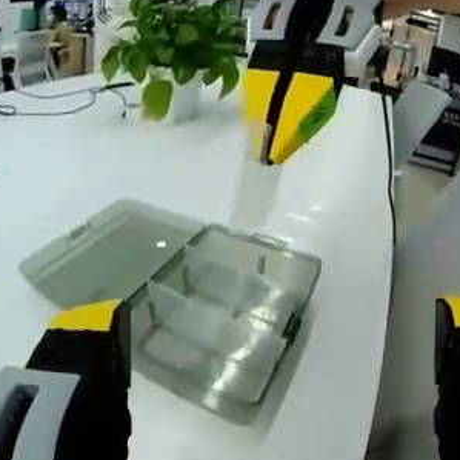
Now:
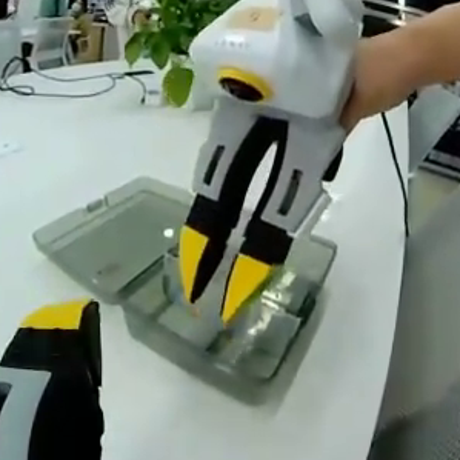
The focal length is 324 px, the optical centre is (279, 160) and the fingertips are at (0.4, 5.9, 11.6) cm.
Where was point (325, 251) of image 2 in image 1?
[309, 266]
